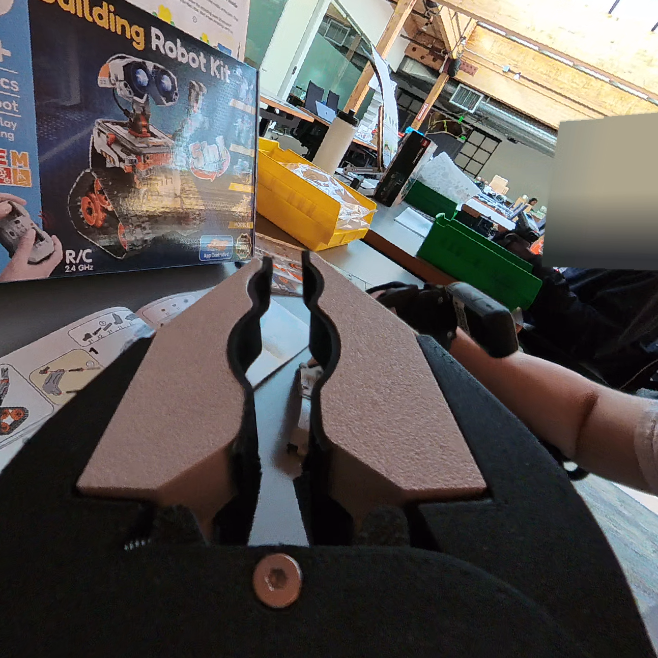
[INFO] the spot at pixel (x=186, y=116) distance from lens: 36.6 centimeters
[INFO] excess range of the spot at pixel (x=198, y=284) relative to the spot at pixel (x=138, y=380): 36.1 centimeters
[INFO] sensor-to-spot at pixel (x=48, y=562) distance: 5.5 centimeters
[INFO] range to the spot at pixel (x=380, y=255): 94.8 centimeters
